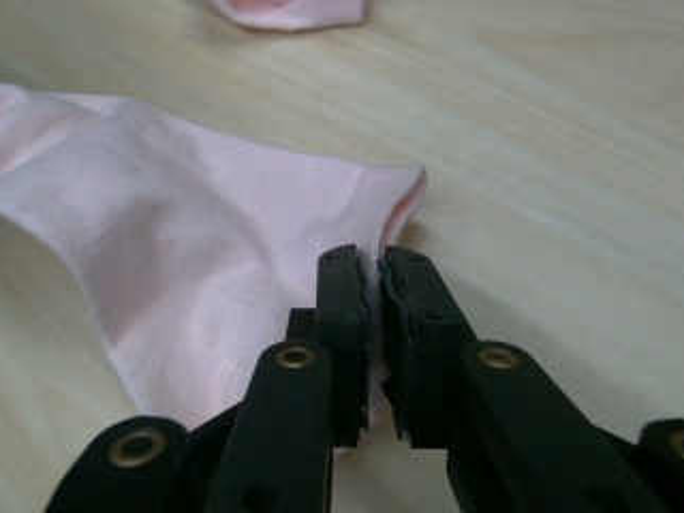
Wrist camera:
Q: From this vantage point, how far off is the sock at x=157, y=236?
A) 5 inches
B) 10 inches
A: A) 5 inches
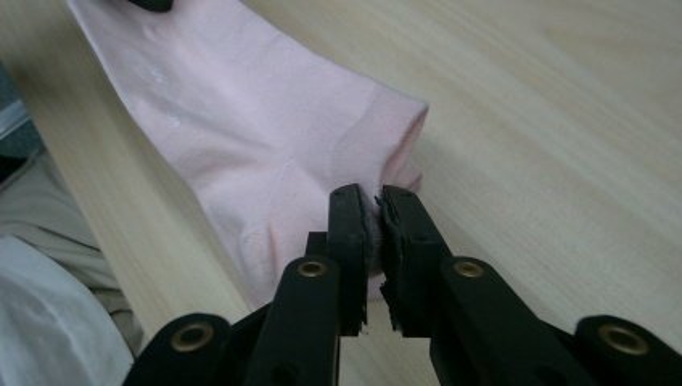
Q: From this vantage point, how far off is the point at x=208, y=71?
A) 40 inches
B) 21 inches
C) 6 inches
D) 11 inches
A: C) 6 inches
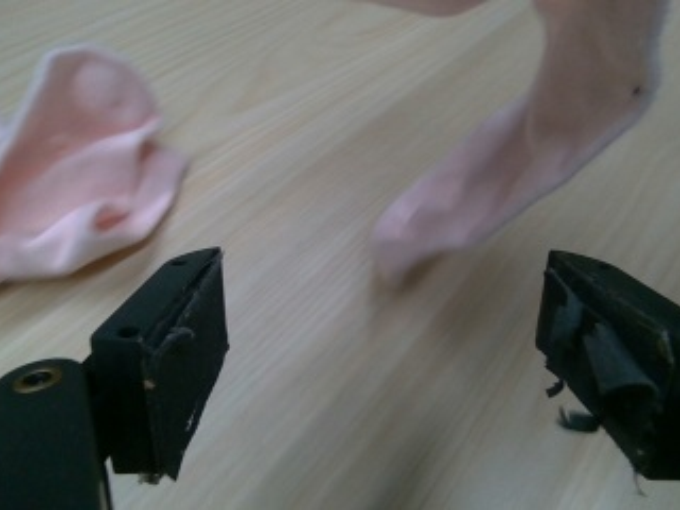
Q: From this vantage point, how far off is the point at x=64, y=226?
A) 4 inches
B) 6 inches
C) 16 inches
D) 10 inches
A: B) 6 inches
